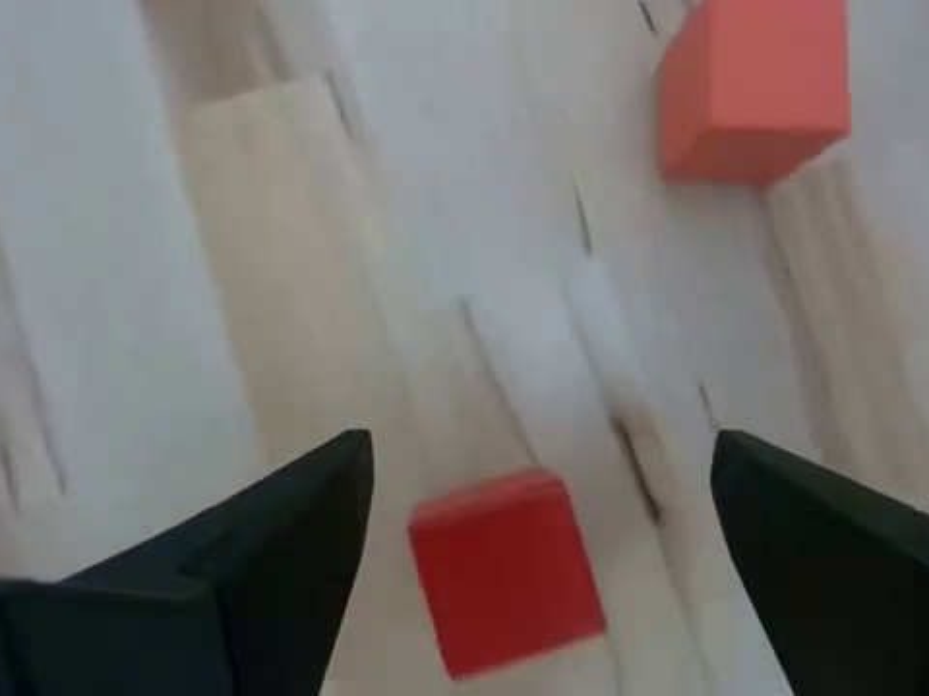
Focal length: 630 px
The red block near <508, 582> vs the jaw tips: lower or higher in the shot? lower
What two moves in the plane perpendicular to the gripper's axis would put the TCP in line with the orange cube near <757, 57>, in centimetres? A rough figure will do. 4 right and 7 up
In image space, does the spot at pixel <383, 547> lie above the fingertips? no
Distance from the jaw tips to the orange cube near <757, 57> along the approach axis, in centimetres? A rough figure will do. 4
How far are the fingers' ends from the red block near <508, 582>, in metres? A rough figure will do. 0.03
